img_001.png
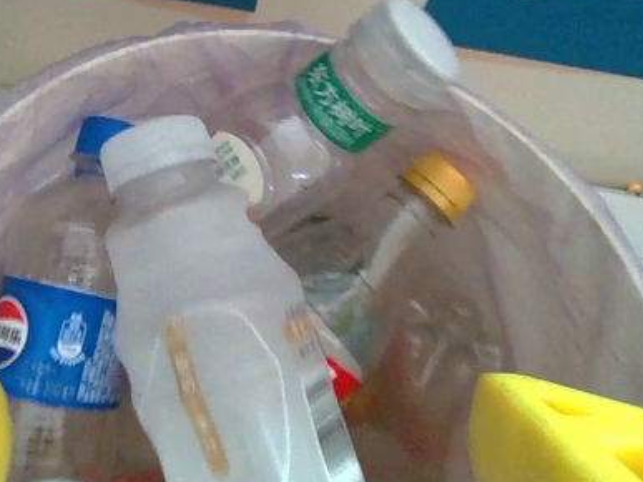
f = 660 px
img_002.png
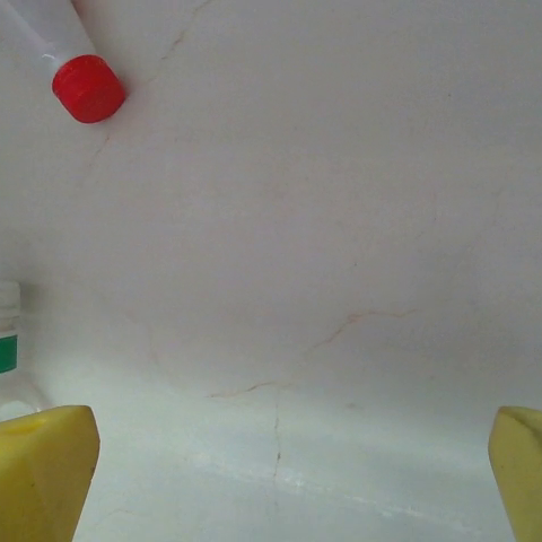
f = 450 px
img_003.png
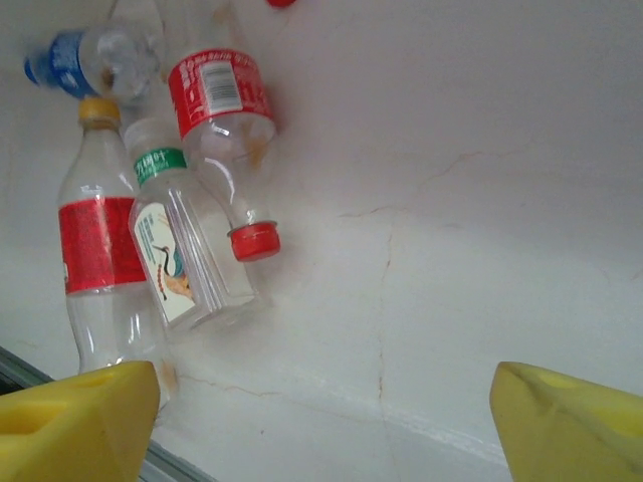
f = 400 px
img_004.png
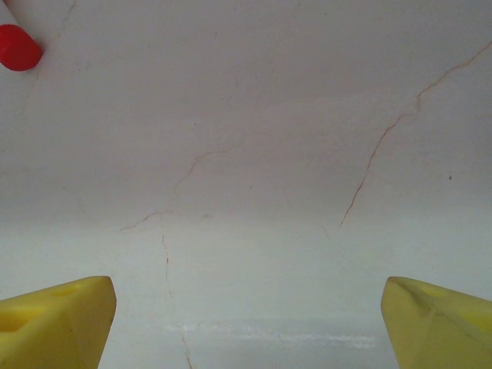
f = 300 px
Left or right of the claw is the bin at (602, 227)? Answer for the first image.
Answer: right
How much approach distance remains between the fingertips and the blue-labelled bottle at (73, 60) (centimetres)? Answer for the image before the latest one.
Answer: approximately 25.9 centimeters
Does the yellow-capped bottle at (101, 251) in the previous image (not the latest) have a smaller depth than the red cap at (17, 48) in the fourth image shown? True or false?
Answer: false
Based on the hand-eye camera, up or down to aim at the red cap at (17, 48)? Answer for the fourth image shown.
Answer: up
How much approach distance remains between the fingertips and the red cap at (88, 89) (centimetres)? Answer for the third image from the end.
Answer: approximately 16.1 centimeters
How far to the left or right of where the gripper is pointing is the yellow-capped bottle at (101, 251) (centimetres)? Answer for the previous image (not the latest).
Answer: 15.5 centimeters to the left
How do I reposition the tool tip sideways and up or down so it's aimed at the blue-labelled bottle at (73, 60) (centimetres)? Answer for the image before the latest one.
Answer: 19.3 centimeters to the left, 6.1 centimeters up
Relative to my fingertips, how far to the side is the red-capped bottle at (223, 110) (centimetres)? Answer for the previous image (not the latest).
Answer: 6.0 centimeters to the left
